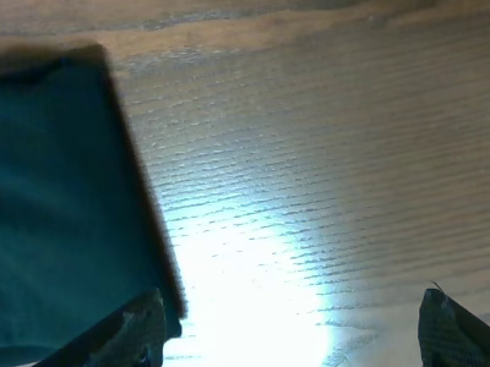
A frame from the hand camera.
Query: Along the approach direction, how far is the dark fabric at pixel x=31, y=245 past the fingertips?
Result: Roughly 118mm.
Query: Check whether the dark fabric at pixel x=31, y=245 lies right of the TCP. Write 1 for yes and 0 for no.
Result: 0
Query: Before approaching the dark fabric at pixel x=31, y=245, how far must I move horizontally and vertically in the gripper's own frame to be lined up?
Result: 151mm to the left; 61mm down.
